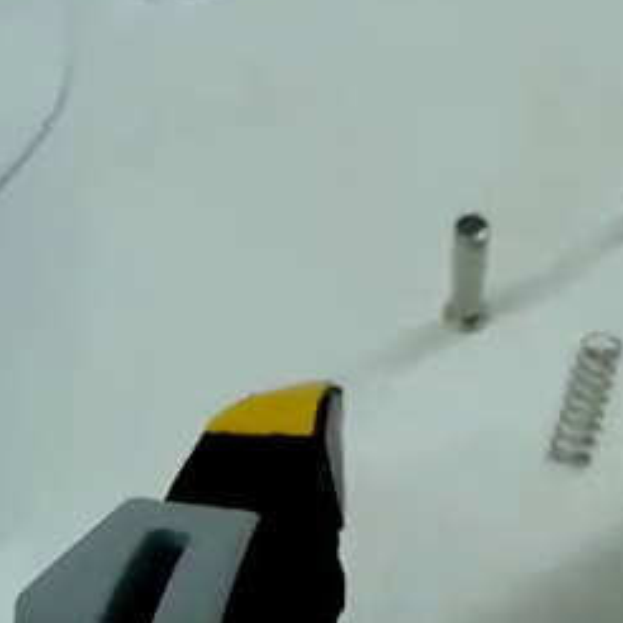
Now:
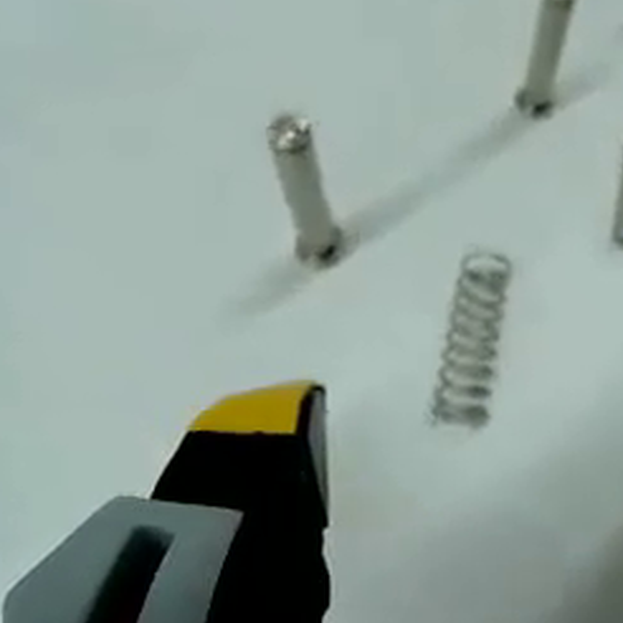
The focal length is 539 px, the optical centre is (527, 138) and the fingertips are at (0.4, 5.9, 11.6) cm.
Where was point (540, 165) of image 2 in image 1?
out of view
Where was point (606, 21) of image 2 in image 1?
out of view
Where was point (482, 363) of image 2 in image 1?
[591, 421]
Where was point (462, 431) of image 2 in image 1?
[570, 471]
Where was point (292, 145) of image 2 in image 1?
[477, 242]
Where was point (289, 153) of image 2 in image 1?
[470, 246]
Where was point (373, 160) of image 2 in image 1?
[512, 243]
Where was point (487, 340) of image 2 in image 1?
[597, 403]
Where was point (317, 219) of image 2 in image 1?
[472, 293]
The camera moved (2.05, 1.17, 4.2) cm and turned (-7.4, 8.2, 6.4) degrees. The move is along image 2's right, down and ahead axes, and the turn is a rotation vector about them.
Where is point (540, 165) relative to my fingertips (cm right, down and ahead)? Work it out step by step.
Match in image 1: out of view, so can't triangulate
Depth by eye ≈ 20.8 cm
Right of the camera = (x - centre x) · depth / focal length = (540 - 527) · 20.8 / 539 = 0.5 cm
Down from the camera = (y - centre y) · depth / focal length = (165 - 138) · 20.8 / 539 = 1.0 cm
Offset = (right, down, depth) - fingertips = (0.5, 1.0, 20.8) - (0.4, 5.9, 11.6) = (0.1, -4.9, 9.2) cm
Between the fingers? no
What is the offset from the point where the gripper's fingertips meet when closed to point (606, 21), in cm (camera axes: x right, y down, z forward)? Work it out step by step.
Match in image 1: out of view, so can't triangulate
Depth by eye ≈ 28.3 cm
Right of the camera ≈ 4.2 cm
Down from the camera ≈ -6.3 cm
Offset = (right, down, depth) - fingertips = (4.2, -6.3, 28.3) - (0.4, 5.9, 11.6) = (3.8, -12.2, 16.7) cm
Between the fingers? no
